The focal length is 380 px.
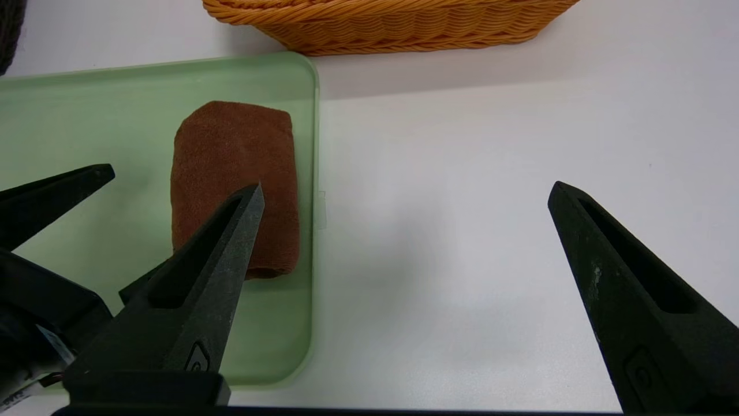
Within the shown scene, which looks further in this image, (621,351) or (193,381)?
(621,351)

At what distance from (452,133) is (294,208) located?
0.460ft

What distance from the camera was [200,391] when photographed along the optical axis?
0.177 ft

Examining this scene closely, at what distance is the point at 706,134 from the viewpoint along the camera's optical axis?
0.926 feet

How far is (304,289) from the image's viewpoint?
10.65 inches

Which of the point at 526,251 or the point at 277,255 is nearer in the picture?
the point at 277,255

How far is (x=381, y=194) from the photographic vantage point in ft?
0.953

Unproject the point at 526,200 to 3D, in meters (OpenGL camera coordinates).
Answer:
(0.115, 0.007, -0.279)

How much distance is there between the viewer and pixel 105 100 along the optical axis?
1.123 ft

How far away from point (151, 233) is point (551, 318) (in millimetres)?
304

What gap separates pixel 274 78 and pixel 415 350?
255 millimetres

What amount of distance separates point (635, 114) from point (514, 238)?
0.472ft

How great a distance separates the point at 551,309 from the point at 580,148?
127 millimetres

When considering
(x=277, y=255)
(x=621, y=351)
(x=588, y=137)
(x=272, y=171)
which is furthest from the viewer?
(x=588, y=137)

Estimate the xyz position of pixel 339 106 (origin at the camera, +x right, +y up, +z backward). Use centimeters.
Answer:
(-2.8, 8.9, -32.0)

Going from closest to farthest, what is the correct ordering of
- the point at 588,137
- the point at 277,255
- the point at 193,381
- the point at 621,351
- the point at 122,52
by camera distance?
the point at 193,381 < the point at 621,351 < the point at 277,255 < the point at 588,137 < the point at 122,52

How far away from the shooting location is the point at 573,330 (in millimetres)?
247

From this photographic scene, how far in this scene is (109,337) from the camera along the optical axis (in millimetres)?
63

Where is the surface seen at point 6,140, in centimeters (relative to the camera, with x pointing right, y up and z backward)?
(-33.3, 6.4, -33.8)

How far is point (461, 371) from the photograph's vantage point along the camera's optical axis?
245 mm

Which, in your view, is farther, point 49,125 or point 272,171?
point 49,125

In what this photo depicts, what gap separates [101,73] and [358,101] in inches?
9.57

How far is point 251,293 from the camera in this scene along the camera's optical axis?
10.75 inches
